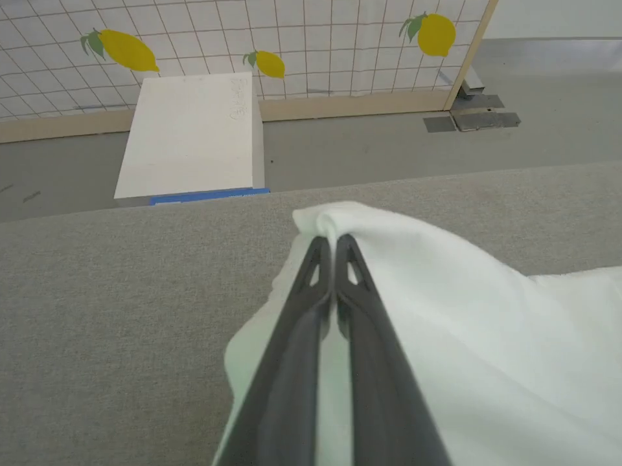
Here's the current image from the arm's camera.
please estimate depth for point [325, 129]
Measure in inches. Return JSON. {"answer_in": 29.1}
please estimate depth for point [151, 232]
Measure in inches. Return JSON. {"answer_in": 9.6}
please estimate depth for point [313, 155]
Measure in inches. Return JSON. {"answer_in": 27.6}
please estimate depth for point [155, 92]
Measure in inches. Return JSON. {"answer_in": 23.9}
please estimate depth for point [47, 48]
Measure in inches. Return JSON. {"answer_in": 21.5}
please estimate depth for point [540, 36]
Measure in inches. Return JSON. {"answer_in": 31.3}
